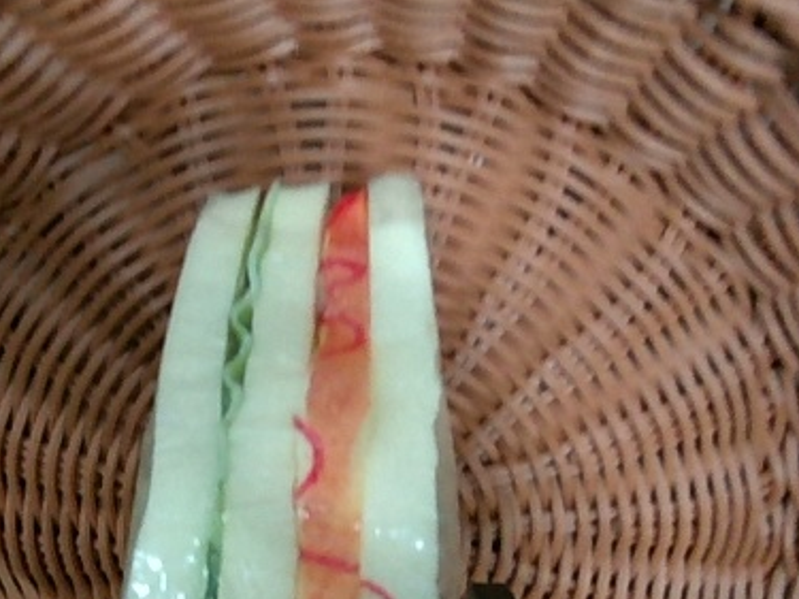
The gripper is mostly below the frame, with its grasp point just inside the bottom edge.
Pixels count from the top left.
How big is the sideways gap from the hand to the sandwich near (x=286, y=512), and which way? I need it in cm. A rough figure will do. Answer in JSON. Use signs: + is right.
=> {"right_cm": 1}
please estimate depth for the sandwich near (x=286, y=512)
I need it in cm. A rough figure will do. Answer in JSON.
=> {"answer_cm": 13}
